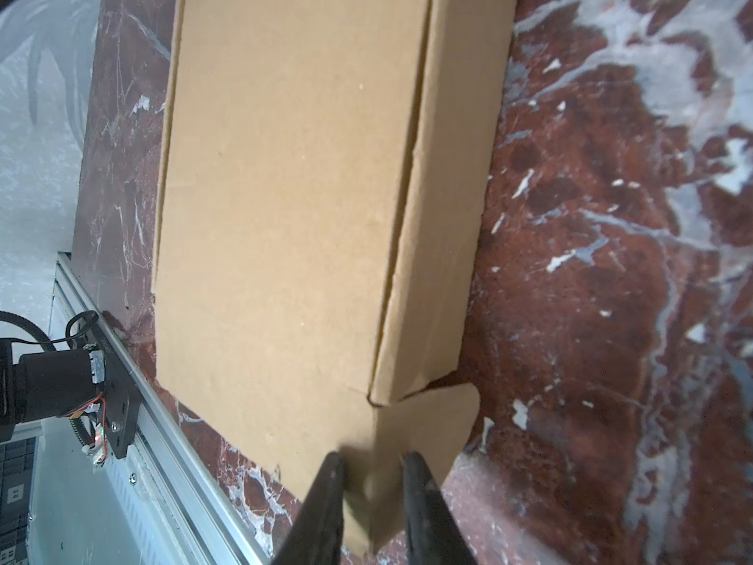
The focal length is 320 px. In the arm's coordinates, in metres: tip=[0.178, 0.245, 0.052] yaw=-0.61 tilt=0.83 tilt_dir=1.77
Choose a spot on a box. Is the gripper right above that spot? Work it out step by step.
Box: at (295, 196)
Going straight down, the gripper lands at: (365, 466)
Gap right in the picture ≈ -0.019 m
Gap up in the picture ≈ 0.078 m
Picture right, in the arm's axes = (cos(yaw), sin(yaw)) = (cos(-0.61), sin(-0.61)) = (0.820, -0.573)
Picture up, in the arm's axes = (-sin(yaw), cos(yaw)) = (0.573, 0.820)
Move = gap right × picture right + gap up × picture up = -0.019 × (0.820, -0.573) + 0.078 × (0.573, 0.820) = (0.029, 0.075) m
Target = tip + move = (0.178, 0.245) + (0.029, 0.075) = (0.207, 0.320) m
Length of the move = √(0.029² + 0.075²) = 0.080 m
Lined up (within 0.02 m)? 0.080 ≥ 0.02, so no
